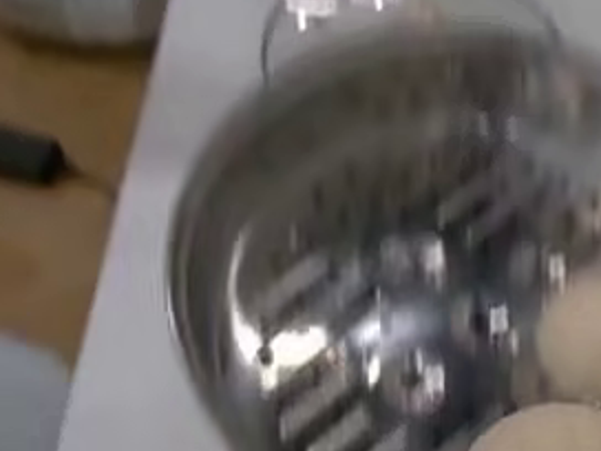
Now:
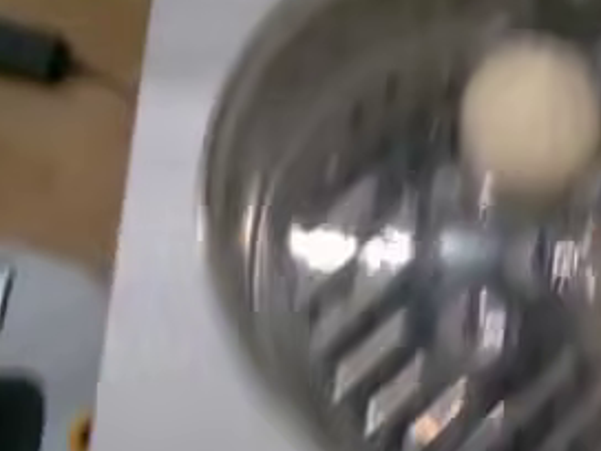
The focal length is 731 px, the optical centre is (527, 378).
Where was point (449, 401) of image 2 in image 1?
[389, 445]
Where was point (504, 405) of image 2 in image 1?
[442, 449]
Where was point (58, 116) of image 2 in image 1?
[45, 214]
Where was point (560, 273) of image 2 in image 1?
[495, 334]
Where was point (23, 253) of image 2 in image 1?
out of view
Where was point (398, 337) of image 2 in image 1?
[342, 389]
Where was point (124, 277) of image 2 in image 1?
[94, 343]
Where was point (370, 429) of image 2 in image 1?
out of view
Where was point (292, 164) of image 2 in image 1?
[256, 233]
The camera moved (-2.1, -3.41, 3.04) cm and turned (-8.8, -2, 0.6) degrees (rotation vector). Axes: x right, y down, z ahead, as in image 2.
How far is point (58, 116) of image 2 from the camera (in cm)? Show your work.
In image 1: (45, 214)
Lens distortion: too large to triangulate
Estimated depth ≈ 128.7 cm
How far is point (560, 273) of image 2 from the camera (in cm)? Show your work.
In image 1: (495, 334)
Lens distortion: small
Without the rotation = (495, 334) rotated by (8.8, 2, -0.6) degrees = (519, 220)
Shift in y = 220 − 273 = -53 px
Pixels from centre = 220 − 378 = -158 px
Depth = (focal length × move down − pixels from centre × move ahead) ÷ shift = (731 × (-3.41) − (-158) × 3.04) ÷ (-53) = (-2492.71 − (-480.32)) ÷ (-53) = -2012.39 ÷ (-53) = 38.0 cm
